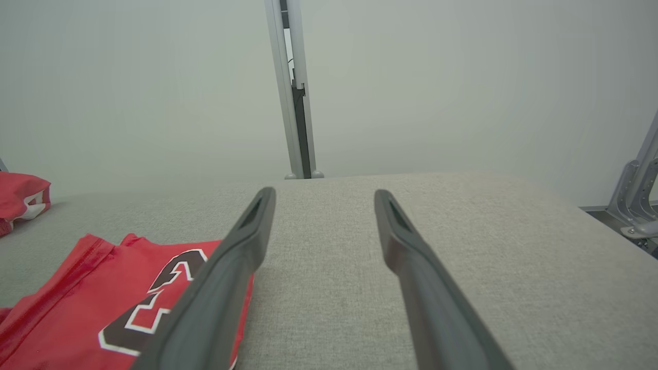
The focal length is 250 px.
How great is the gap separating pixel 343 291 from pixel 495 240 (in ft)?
0.591

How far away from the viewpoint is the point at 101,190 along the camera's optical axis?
0.825m

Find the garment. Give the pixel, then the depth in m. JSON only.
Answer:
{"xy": [103, 302], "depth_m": 0.189}

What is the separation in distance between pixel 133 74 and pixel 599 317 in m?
0.971

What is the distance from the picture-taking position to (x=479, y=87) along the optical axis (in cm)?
64.8

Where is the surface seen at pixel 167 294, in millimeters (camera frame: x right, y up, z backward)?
(-114, -81, -176)

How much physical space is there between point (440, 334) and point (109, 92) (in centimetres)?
94.4

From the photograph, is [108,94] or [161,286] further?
[108,94]

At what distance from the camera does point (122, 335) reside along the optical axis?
0.152 meters

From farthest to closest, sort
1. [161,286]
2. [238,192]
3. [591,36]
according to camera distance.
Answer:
[591,36] > [238,192] > [161,286]

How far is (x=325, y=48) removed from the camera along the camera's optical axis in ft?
2.081

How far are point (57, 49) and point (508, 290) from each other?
1.088m

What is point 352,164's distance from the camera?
771 millimetres

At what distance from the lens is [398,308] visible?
8.18 inches

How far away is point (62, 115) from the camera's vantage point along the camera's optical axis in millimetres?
717

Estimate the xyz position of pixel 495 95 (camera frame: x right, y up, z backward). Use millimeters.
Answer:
(443, 227, -653)

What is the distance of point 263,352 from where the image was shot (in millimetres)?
184

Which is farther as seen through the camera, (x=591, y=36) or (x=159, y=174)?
(x=159, y=174)
